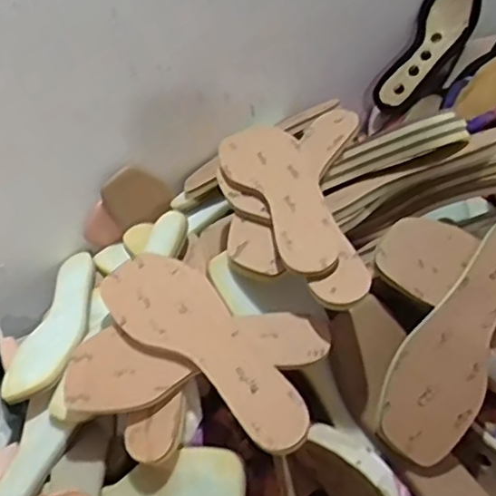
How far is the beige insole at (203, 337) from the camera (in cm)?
54.4
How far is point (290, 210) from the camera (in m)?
0.600
